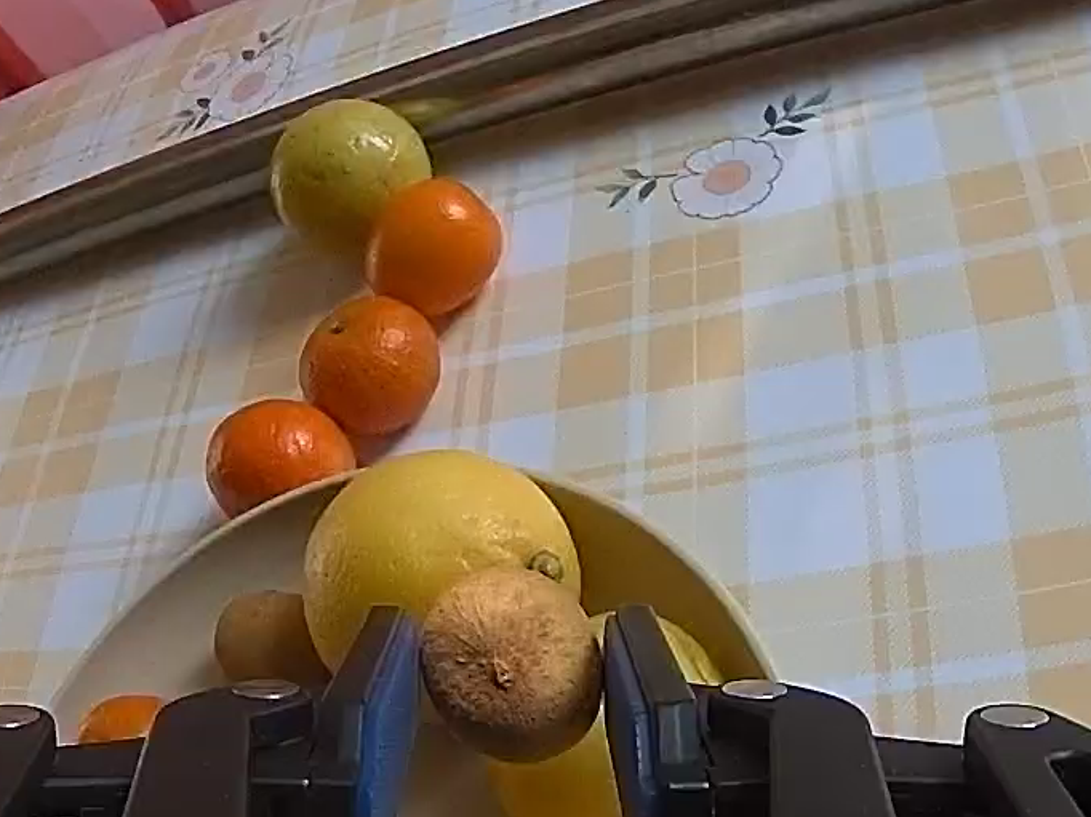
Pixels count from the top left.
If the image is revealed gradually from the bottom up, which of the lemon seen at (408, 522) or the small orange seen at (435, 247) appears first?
the lemon
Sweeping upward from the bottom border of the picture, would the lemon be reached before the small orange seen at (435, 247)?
yes
